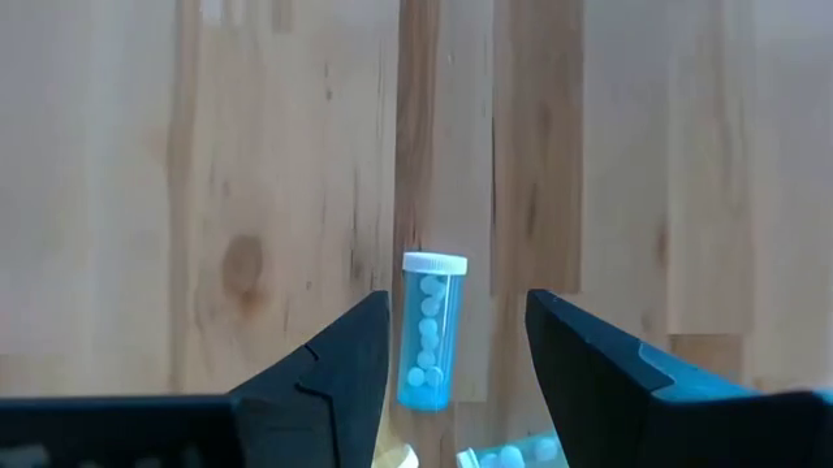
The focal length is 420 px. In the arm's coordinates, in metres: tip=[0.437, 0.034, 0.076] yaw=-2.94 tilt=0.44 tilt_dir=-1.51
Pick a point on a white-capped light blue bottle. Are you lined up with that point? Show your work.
White-capped light blue bottle: pixel (435, 271)
Spot straight below the gripper: (438, 289)
Error right in the picture ≈ -0.003 m
Error up in the picture ≈ 0.008 m
Picture right, in the arm's axes = (cos(yaw), sin(yaw)) = (cos(-2.94), sin(-2.94)) = (-0.980, -0.200)
Picture up, in the arm's axes = (-sin(yaw), cos(yaw)) = (0.200, -0.980)
Move = error right * picture right + error up * picture up = -0.003 * (-0.980, -0.200) + 0.008 * (0.200, -0.980) = (0.005, -0.007) m
New position = tip + move = (0.437, 0.034) + (0.005, -0.007) = (0.442, 0.027) m
Distance to move = sqrt(0.005^2 + (-0.007)^2) = 0.009 m
Lined up (within 0.02 m)? 0.009 < 0.02, so yes
